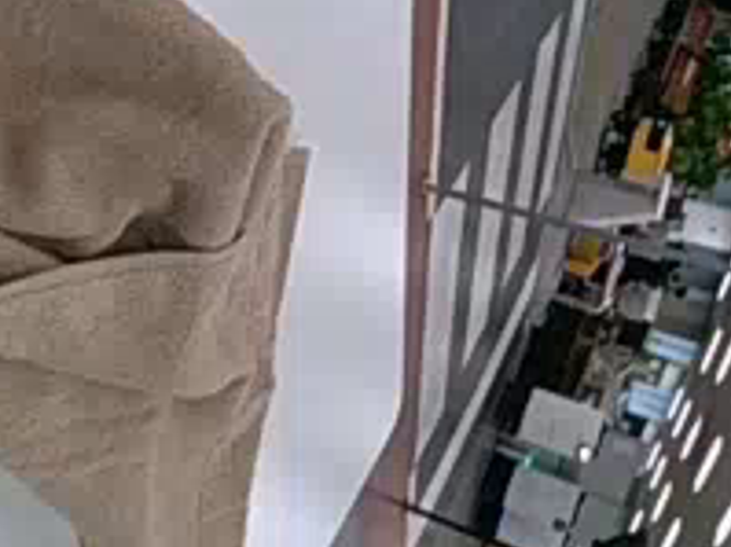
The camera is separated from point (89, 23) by 25.3 cm.
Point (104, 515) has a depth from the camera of 36.3 cm.
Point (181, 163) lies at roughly 28.4 cm from the camera.
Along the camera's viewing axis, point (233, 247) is 33.9 cm out.
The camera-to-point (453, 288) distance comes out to 508.0 cm.
